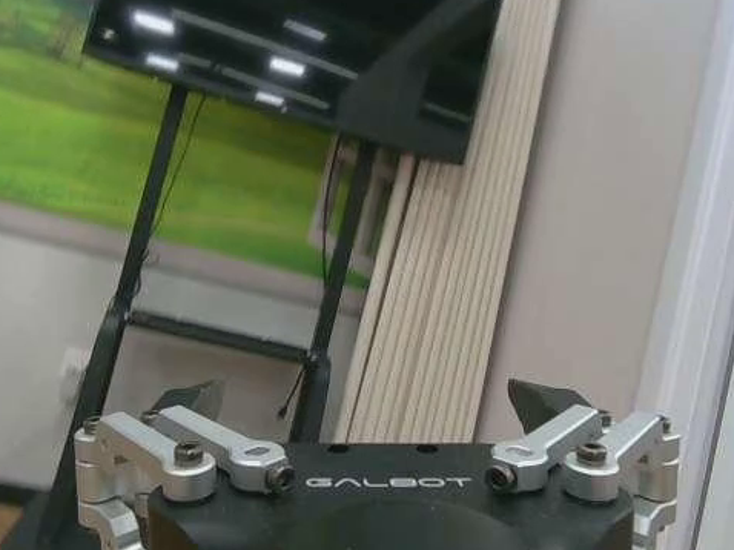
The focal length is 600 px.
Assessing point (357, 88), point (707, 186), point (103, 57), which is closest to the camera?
point (707, 186)

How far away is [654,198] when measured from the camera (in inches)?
48.09

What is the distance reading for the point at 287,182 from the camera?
1667mm

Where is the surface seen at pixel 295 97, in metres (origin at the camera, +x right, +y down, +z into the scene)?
(-0.174, -0.429, 1.427)

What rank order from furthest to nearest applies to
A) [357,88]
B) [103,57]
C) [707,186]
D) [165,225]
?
1. [165,225]
2. [357,88]
3. [103,57]
4. [707,186]

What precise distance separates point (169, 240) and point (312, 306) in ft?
1.419

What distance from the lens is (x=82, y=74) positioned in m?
1.542

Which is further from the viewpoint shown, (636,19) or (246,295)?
(246,295)

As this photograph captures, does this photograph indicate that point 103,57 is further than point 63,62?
No

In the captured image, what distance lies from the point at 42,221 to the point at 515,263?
4.188ft

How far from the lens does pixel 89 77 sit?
1.547 metres

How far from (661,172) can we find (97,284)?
1376 mm

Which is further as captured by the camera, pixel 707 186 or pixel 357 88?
pixel 357 88

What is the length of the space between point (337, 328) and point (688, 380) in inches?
36.18

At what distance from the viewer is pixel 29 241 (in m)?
1.529

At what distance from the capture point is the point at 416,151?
1515 mm

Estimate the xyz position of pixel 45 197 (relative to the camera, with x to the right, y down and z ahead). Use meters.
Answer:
(-0.853, -0.205, 1.533)

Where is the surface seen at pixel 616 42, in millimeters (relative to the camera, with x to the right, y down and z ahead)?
(602, -565, 1455)

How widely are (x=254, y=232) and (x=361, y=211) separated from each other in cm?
30.5

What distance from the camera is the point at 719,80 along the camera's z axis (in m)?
1.093

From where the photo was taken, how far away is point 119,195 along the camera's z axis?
157.3 cm

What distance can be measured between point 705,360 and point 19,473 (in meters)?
1.617

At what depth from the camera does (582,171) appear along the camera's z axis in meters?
1.472
